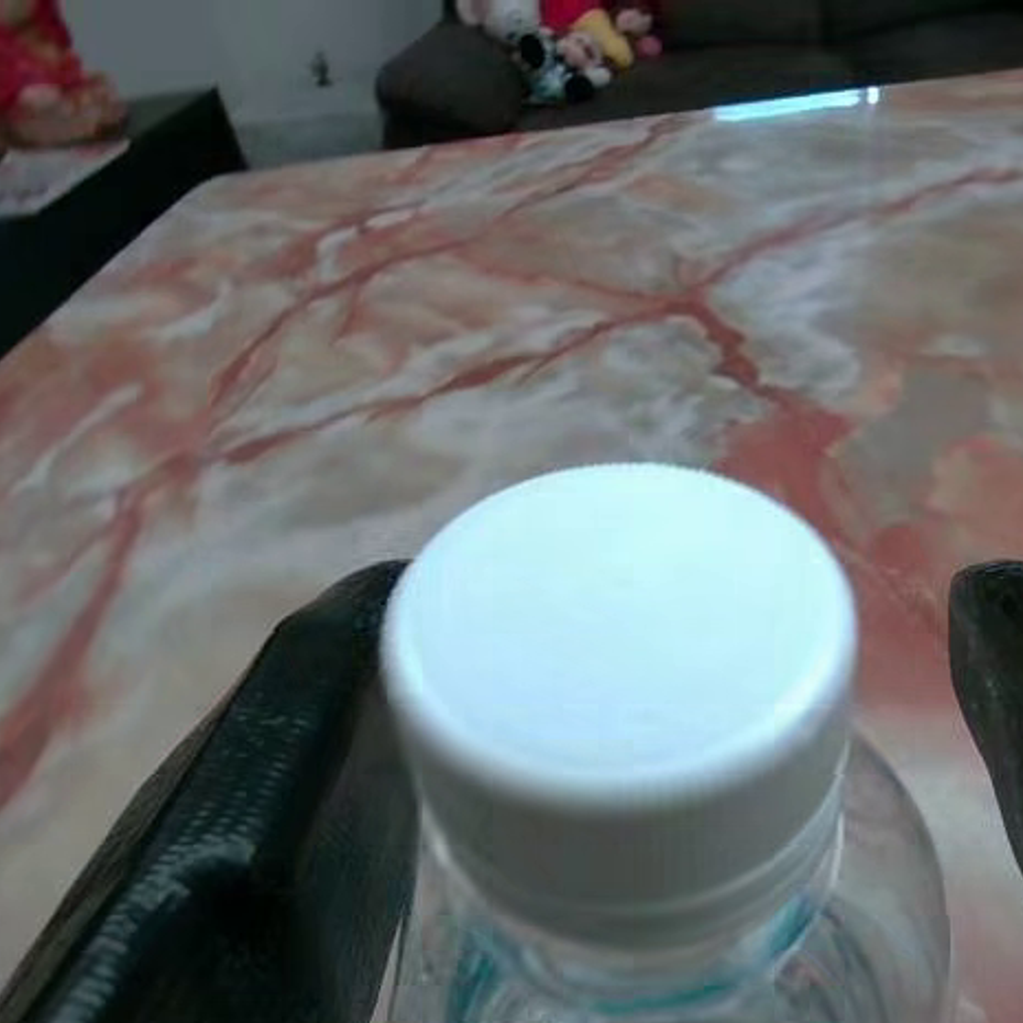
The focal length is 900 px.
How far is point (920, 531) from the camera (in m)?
0.262
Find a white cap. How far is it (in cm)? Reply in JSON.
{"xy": [621, 650], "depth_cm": 6.1}
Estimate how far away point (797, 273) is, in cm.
40.3
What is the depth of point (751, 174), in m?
0.509
